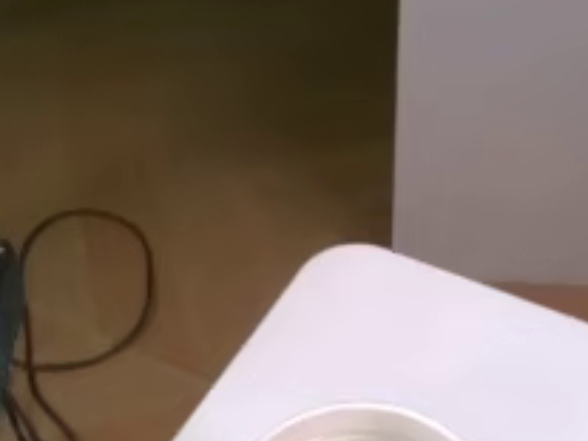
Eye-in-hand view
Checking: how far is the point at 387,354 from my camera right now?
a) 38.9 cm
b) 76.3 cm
a) 38.9 cm
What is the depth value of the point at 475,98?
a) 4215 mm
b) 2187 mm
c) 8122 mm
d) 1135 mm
d) 1135 mm
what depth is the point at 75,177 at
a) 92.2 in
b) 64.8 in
b) 64.8 in
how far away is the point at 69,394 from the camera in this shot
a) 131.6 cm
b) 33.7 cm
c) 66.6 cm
a) 131.6 cm
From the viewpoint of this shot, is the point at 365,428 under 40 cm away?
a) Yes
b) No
a) Yes
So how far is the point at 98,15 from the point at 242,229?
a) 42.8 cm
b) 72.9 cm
b) 72.9 cm
